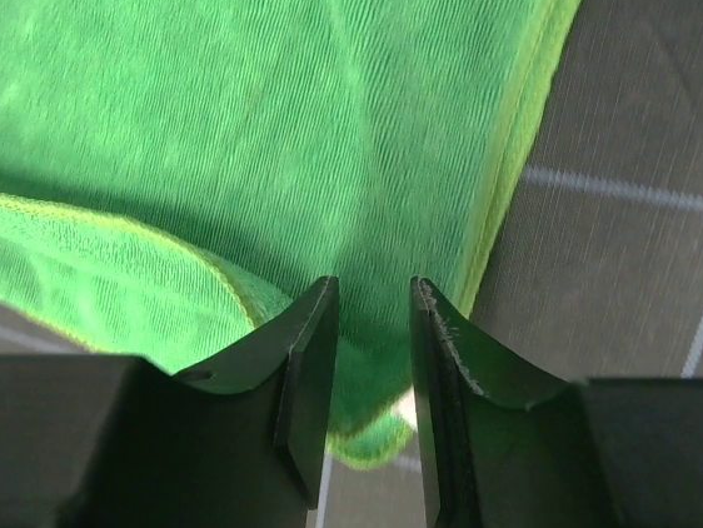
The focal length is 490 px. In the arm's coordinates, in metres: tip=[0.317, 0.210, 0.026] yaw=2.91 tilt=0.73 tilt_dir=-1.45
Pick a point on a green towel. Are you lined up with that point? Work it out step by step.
Green towel: at (227, 119)
Spot straight below the gripper: (374, 288)
Offset right in the picture ≈ -0.050 m
Offset up in the picture ≈ 0.051 m
Picture right, in the arm's axes = (cos(yaw), sin(yaw)) = (cos(2.91), sin(2.91)) = (-0.973, 0.230)
Picture up, in the arm's axes = (-sin(yaw), cos(yaw)) = (-0.230, -0.973)
Move = offset right × picture right + offset up × picture up = -0.050 × (-0.973, 0.230) + 0.051 × (-0.230, -0.973) = (0.037, -0.061) m
New position = tip + move = (0.317, 0.210) + (0.037, -0.061) = (0.354, 0.149) m
Length of the move = √(0.037² + (-0.061)²) = 0.071 m
Lined up (within 0.02 m)? 0.071 ≥ 0.02, so no
